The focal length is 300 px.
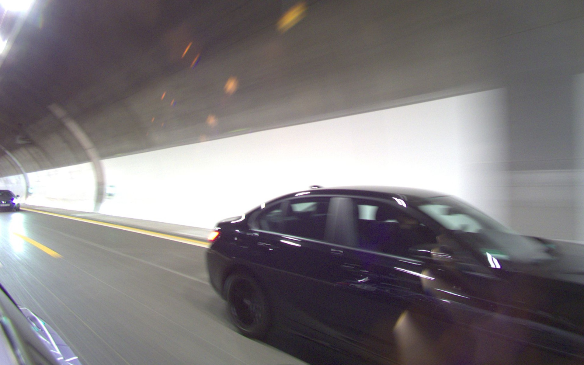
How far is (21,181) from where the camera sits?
106 feet

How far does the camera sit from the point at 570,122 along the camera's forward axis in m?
4.57

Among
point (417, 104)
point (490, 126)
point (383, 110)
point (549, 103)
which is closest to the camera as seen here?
point (549, 103)

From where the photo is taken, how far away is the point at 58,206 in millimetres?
22797

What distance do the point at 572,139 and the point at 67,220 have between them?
17.8 meters

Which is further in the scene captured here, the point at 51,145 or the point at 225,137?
the point at 51,145

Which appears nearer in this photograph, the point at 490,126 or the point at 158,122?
the point at 490,126

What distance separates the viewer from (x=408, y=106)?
19.8 feet

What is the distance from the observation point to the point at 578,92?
449 cm

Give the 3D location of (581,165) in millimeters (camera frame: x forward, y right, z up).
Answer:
(4554, 4412, 240)

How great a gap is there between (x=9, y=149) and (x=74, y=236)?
87.8 ft

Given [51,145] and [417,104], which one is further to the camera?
[51,145]

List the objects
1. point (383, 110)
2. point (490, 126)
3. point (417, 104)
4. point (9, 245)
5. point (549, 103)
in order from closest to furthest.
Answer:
point (549, 103)
point (490, 126)
point (417, 104)
point (383, 110)
point (9, 245)

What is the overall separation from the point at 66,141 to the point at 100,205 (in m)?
4.89

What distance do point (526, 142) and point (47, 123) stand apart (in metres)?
23.0

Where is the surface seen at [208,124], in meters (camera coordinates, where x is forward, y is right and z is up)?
(10.07, -2.62, 1.83)

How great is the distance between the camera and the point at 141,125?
12.7 metres

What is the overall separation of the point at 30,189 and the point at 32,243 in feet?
93.5

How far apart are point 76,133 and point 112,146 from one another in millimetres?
3457

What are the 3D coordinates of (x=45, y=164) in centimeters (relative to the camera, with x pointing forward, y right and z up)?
(2442, -1946, 133)

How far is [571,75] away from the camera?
450 centimetres

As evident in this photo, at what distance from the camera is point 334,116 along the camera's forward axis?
7.12 m

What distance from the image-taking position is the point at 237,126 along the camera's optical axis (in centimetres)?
934
